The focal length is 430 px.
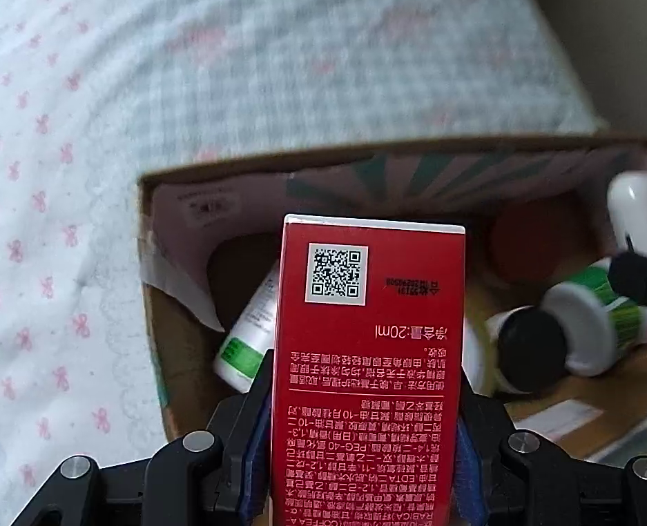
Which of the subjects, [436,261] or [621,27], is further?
[621,27]

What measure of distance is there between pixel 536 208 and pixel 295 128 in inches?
7.50

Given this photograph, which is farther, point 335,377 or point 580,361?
point 580,361

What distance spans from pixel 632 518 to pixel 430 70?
1.201ft

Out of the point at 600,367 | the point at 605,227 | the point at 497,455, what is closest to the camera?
the point at 497,455

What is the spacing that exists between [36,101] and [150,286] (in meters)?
0.250

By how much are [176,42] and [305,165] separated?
0.226 meters

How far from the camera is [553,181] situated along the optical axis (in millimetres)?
254

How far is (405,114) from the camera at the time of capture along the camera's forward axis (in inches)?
12.83

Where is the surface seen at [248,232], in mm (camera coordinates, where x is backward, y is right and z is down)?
(-261, -47, -19)

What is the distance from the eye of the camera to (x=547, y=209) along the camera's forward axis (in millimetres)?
285

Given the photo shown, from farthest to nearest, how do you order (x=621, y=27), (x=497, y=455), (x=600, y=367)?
1. (x=621, y=27)
2. (x=600, y=367)
3. (x=497, y=455)

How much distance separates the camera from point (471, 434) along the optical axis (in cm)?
8.1

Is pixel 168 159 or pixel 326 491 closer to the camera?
pixel 326 491

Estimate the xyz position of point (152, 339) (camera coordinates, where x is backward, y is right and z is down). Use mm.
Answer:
(-166, -73, 32)

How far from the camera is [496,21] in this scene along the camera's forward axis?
346 mm

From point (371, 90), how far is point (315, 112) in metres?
0.054

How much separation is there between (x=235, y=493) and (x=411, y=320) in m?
0.051

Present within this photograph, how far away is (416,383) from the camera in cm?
8.7

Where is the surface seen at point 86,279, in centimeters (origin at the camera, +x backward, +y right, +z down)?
(-26.0, -16.4, 1.1)

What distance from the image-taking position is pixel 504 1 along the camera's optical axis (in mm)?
351

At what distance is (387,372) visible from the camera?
8.8cm

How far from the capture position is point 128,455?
0.778ft
